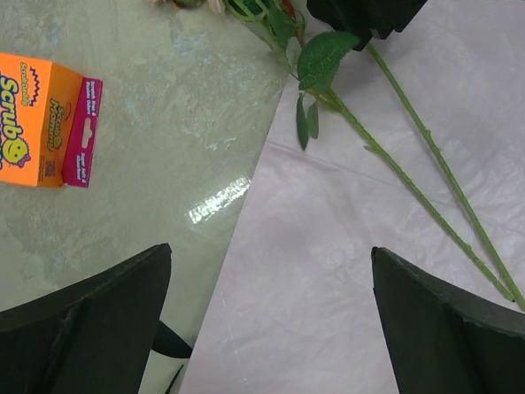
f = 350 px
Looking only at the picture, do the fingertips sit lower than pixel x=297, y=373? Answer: no
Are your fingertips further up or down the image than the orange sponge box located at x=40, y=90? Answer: down
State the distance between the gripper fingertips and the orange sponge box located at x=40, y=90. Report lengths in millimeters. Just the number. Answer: 254
